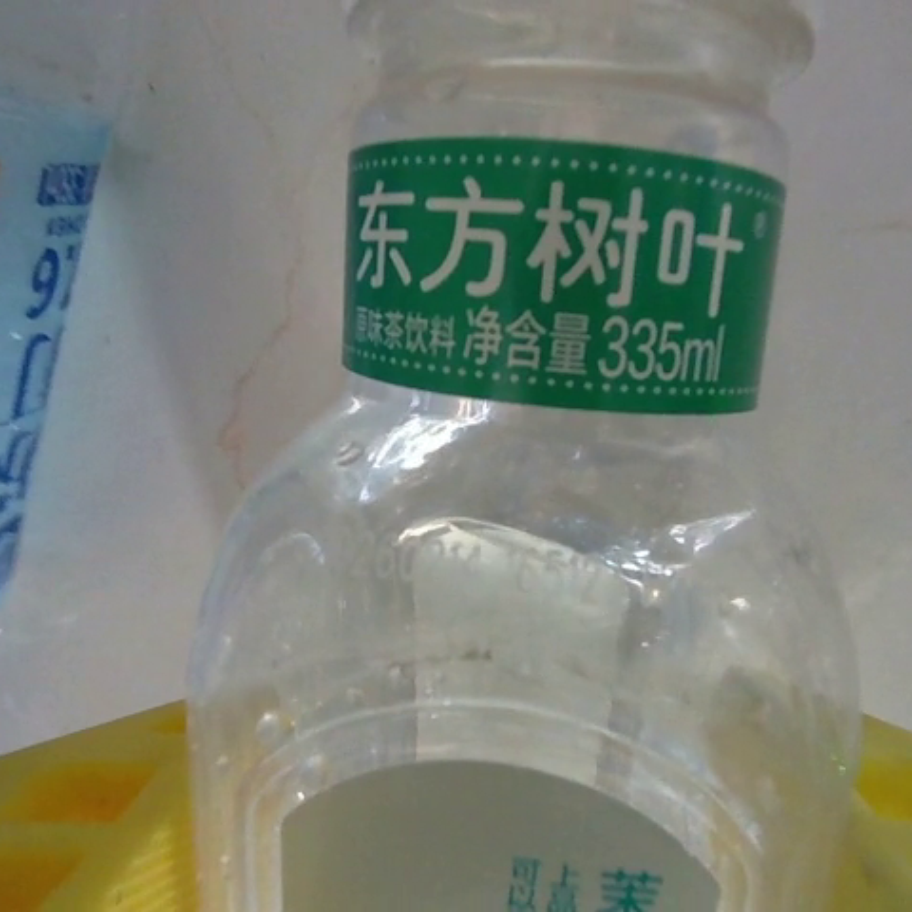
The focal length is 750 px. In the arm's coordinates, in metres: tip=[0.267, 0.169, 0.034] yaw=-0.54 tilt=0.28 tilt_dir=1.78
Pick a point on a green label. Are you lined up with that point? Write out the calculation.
Green label: pixel (529, 270)
Spot straight below the gripper: (511, 647)
Error right in the picture ≈ 0.004 m
Error up in the picture ≈ 0.055 m
Picture right, in the arm's axes = (cos(yaw), sin(yaw)) = (cos(-0.54), sin(-0.54)) = (0.858, -0.514)
Picture up, in the arm's axes = (-sin(yaw), cos(yaw)) = (0.514, 0.858)
Move = error right × picture right + error up × picture up = 0.004 × (0.858, -0.514) + 0.055 × (0.514, 0.858) = (0.032, 0.045) m
New position = tip + move = (0.267, 0.169) + (0.032, 0.045) = (0.299, 0.214) m
Distance to move = √(0.032² + 0.045²) = 0.055 m
Lined up (within 0.02 m)? 0.055 ≥ 0.02, so no
